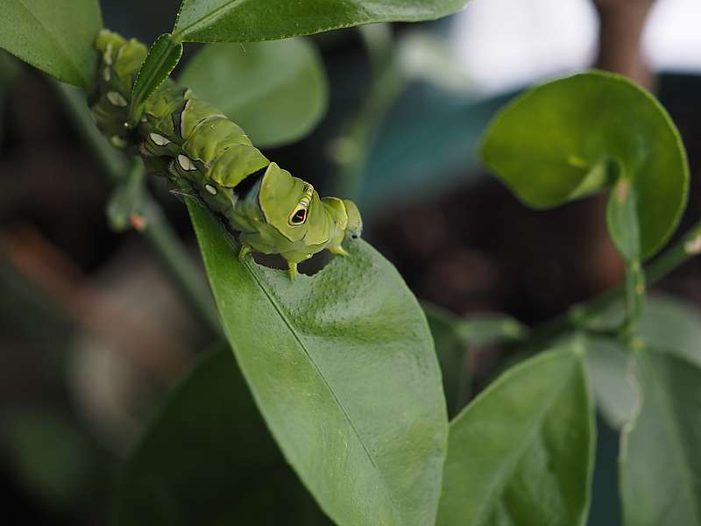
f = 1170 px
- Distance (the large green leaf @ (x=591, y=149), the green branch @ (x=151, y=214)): 6.7 cm
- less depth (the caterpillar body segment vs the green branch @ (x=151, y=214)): The caterpillar body segment
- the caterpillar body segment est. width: 0.9 cm
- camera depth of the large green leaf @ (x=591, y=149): 15.6 cm
